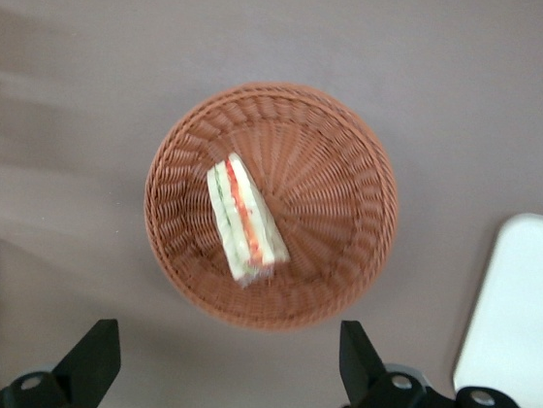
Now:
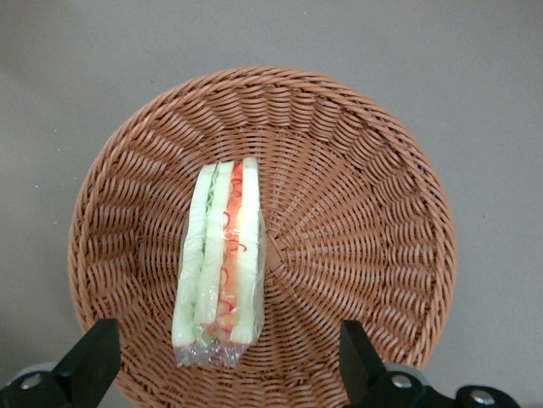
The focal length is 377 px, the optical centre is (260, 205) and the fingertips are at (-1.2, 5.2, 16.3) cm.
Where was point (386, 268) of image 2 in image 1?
[357, 204]
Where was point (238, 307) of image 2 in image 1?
[260, 245]
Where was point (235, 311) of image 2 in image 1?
[259, 248]
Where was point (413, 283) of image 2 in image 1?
[374, 213]
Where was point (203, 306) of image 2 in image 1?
[241, 253]
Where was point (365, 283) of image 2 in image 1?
[343, 216]
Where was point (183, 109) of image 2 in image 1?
[191, 129]
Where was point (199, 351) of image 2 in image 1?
[249, 276]
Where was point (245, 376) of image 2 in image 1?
[286, 279]
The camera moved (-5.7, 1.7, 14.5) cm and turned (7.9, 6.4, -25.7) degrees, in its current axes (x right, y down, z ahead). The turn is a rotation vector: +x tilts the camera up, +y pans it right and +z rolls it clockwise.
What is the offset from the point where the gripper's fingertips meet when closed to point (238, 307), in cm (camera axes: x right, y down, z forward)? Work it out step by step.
In image 1: (260, 245)
Lens distortion: small
Without the rotation = (260, 245) rotated by (-7.9, -6.4, 25.7) degrees = (189, 284)
Disparity in x = 189 - 238 = -49 px
Pixels from centre = 189 - 260 = -71 px
Depth = (focal length * move right - pixels from centre * move ahead) / disparity = (377 * (-5.7) - (-71) * 14.5) / (-49) = (-2148.9 - (-1029.5)) / (-49) = -1119.4 / (-49) = 22.8 cm
Right of the camera = (x - centre x) * depth / focal length = (238 - 260) * 22.8 / 377 = -1.3 cm
Down from the camera = (y - centre y) * depth / focal length = (307 - 205) * 22.8 / 377 = 6.2 cm
Offset = (right, down, depth) - fingertips = (-1.3, 6.2, 22.8) - (-1.2, 5.2, 16.3) = (-0.1, 1.0, 6.5) cm
Between the fingers? no
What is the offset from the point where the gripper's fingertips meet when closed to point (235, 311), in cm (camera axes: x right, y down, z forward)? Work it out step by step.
In image 1: (259, 248)
Lens distortion: small
Without the rotation = (259, 248) rotated by (-7.9, -6.4, 25.7) degrees = (186, 286)
Disparity in x = 186 - 235 = -49 px
Pixels from centre = 186 - 260 = -74 px
Depth = (focal length * move right - pixels from centre * move ahead) / disparity = (377 * (-5.7) - (-74) * 14.5) / (-49) = (-2148.9 - (-1073)) / (-49) = -1075.9 / (-49) = 22.0 cm
Right of the camera = (x - centre x) * depth / focal length = (235 - 260) * 22.0 / 377 = -1.5 cm
Down from the camera = (y - centre y) * depth / focal length = (311 - 205) * 22.0 / 377 = 6.2 cm
Offset = (right, down, depth) - fingertips = (-1.5, 6.2, 22.0) - (-1.2, 5.2, 16.3) = (-0.3, 1.0, 5.7) cm
Between the fingers? no
